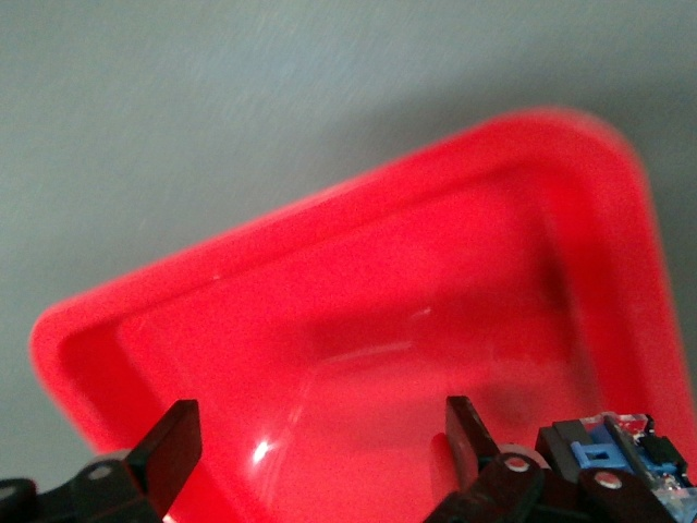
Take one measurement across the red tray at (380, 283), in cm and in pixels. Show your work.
True size ≈ 26.7 cm
Opposite edges: (39, 377), (668, 288)
Size in pixels = √((668 - 39)² + (377 - 288)²) = 635 px
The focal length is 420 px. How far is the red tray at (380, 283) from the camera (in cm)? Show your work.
Distance from the camera = focal length · true size / size in pixels = 420 · 26.7 / 635 = 17.7 cm
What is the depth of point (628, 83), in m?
0.141
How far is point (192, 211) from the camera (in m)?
0.186
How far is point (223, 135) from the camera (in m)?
0.171
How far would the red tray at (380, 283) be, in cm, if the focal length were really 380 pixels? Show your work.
Distance from the camera = focal length · true size / size in pixels = 380 · 26.7 / 635 = 16.0 cm
